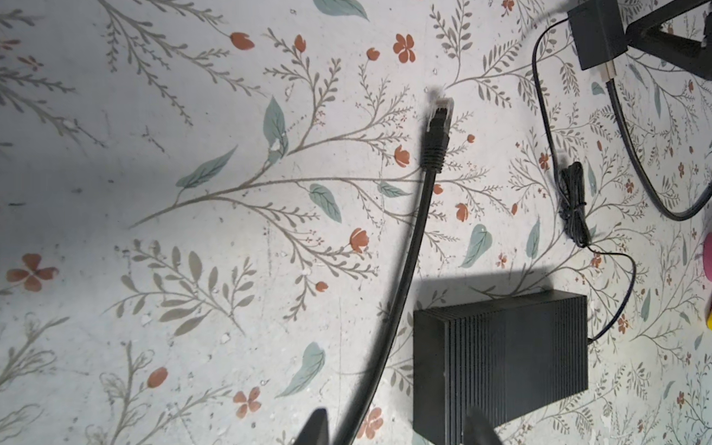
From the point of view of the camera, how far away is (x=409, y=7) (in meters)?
0.22

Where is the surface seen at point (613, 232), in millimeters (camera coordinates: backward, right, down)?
(-320, 243, 9)

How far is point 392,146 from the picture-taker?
0.21 m

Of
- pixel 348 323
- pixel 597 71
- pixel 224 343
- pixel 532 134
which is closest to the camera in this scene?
pixel 224 343

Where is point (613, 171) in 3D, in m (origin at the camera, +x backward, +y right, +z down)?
(-0.321, 0.245, -0.045)

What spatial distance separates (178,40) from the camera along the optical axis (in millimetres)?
162

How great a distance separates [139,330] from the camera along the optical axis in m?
0.15

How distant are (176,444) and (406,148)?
17.3 centimetres

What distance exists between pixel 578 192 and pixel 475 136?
105 mm

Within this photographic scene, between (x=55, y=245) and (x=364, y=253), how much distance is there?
0.13 m

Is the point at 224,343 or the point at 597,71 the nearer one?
the point at 224,343

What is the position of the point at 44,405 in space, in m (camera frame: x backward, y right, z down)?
(-0.142, -0.109, 0.060)

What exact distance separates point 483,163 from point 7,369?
24.7 cm

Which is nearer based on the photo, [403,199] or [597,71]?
[403,199]

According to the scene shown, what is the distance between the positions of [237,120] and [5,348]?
11.1 cm

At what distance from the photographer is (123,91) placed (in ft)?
0.50

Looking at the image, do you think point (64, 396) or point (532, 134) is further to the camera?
point (532, 134)

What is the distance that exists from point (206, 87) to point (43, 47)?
0.05m

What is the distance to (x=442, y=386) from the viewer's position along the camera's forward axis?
193mm

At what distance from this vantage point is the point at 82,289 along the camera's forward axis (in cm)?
14.7

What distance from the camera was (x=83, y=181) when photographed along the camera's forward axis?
0.485ft

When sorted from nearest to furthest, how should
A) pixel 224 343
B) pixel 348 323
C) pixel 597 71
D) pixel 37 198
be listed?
pixel 37 198 < pixel 224 343 < pixel 348 323 < pixel 597 71

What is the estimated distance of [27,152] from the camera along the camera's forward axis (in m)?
0.14
